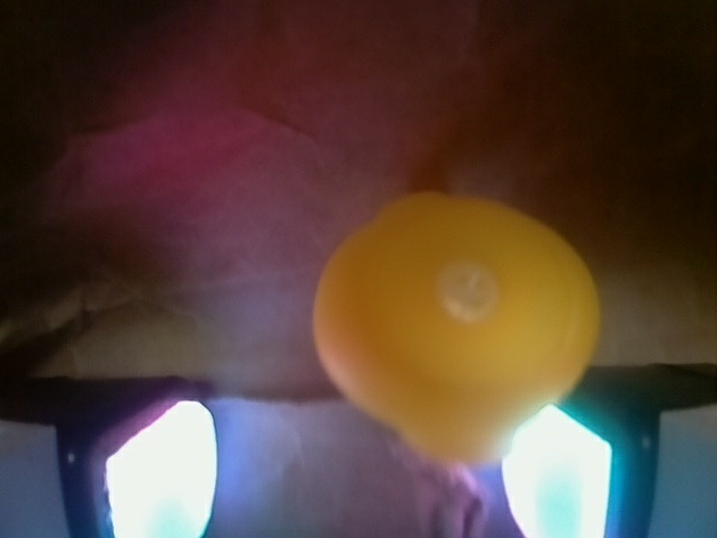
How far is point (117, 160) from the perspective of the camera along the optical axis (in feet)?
0.29

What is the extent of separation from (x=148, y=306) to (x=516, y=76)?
0.338 feet

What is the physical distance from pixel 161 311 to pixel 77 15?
0.08 m

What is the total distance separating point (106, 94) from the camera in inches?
3.40

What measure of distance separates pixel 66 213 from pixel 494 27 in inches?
4.41

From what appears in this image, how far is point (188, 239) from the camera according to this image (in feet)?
0.29

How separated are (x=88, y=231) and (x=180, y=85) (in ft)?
0.14

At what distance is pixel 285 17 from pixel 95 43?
48 millimetres

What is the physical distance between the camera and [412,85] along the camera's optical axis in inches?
3.42

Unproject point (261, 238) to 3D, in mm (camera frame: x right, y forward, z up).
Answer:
(-23, 88, 7)

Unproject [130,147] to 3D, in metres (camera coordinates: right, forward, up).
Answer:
(-0.056, 0.087, 0.030)

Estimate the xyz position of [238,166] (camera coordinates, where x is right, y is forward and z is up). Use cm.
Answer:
(-2.9, 8.9, 2.5)

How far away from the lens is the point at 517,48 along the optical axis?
0.281 feet

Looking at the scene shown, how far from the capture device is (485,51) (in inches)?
3.38

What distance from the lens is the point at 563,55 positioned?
0.282 feet

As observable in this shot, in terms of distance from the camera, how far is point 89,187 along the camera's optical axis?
0.09 metres

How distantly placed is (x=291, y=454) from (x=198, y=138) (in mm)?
78

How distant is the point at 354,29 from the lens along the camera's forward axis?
3.34 inches
